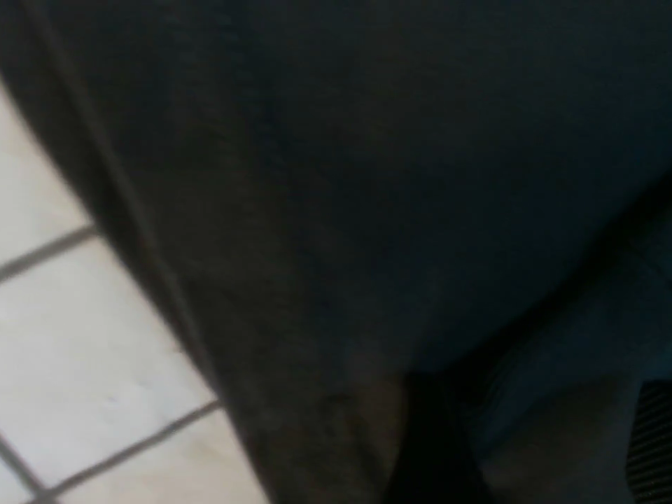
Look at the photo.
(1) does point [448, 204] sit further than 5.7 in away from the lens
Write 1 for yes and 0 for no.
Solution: 0
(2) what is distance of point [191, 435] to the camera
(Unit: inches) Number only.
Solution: 4.2
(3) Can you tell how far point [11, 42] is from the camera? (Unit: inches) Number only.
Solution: 3.0
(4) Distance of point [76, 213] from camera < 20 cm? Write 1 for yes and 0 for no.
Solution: 1
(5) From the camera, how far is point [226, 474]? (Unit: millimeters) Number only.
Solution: 114
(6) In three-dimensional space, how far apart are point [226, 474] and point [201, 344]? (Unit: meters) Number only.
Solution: 0.028
